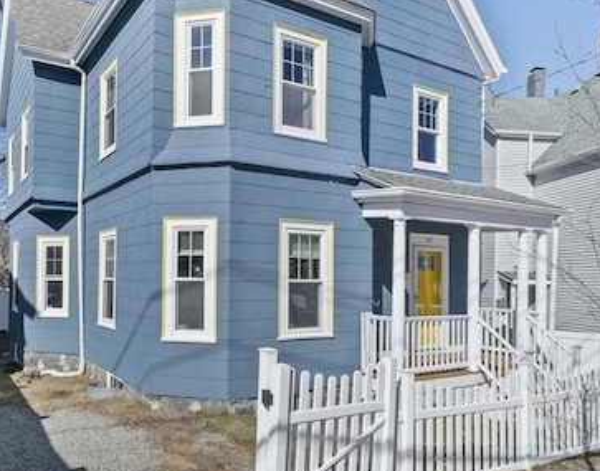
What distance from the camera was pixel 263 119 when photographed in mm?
9349

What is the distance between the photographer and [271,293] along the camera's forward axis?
30.5 feet

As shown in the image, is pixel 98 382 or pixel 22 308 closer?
pixel 98 382

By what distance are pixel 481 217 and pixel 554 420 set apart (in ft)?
15.0

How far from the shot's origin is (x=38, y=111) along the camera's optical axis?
42.1 feet

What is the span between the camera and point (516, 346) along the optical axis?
458 inches

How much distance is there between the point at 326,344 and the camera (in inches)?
392

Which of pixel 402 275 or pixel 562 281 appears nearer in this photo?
pixel 402 275

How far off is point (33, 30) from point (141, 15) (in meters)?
5.21

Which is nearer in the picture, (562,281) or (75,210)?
(75,210)

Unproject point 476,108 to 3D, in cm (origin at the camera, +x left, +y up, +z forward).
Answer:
(-407, 295, 1417)

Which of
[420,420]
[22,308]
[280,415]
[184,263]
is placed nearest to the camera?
[280,415]

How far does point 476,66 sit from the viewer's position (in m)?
14.2

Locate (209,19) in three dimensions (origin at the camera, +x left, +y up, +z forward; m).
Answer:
(1.37, 3.26, 9.06)

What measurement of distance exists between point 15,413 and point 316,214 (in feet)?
17.8

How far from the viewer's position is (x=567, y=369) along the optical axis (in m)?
9.90

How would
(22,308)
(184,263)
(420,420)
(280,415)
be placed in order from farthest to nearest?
1. (22,308)
2. (184,263)
3. (420,420)
4. (280,415)

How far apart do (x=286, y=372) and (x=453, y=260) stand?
8790 mm

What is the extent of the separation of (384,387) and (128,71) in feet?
23.7

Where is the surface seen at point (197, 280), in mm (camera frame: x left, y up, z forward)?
(1496, -636, 9023)

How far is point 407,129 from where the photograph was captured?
12.4 meters

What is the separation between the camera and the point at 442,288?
12.8 m

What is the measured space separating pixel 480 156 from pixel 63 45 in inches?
380
